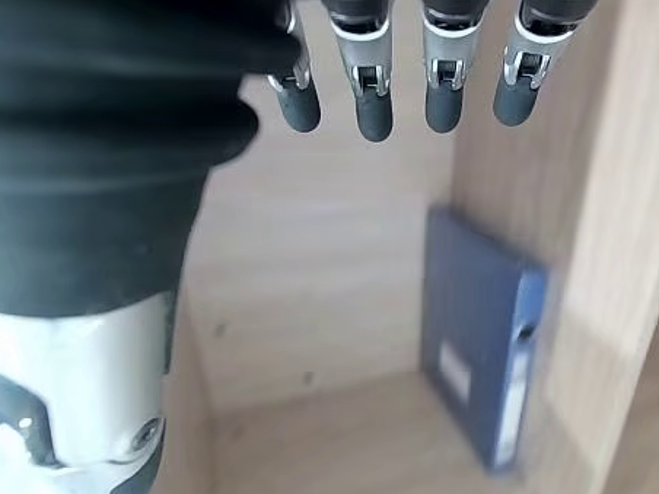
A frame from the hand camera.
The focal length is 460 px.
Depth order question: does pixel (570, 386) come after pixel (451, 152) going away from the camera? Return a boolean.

False

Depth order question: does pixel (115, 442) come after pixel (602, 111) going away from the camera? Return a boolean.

False

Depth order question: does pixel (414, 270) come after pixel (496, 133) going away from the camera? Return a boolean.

True

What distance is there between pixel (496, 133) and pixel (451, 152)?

97 mm or so.

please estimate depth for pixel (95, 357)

That's 80 mm.

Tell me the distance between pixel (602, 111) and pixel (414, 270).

Just about 341 mm.

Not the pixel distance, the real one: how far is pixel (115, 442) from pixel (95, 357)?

That's roughly 21 mm.

